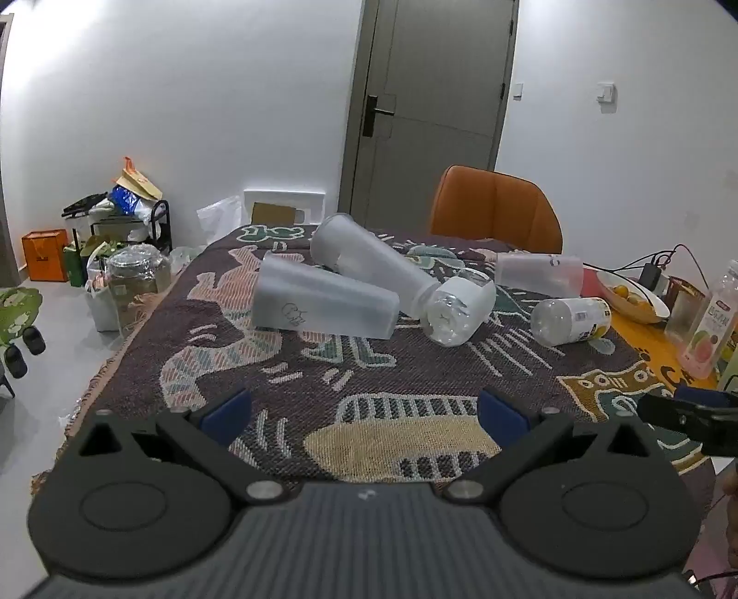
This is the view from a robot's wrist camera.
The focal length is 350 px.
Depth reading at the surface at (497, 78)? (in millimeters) 1496 millimetres
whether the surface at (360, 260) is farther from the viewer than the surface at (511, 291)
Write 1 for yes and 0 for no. 0
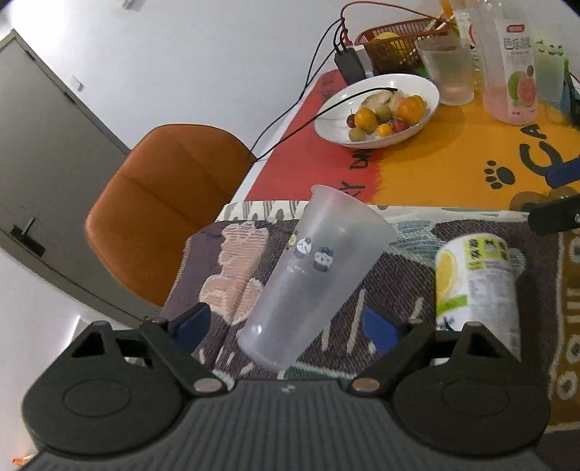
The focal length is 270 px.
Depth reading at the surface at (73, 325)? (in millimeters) 1036 millimetres
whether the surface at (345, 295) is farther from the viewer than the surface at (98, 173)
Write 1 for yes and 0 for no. 0
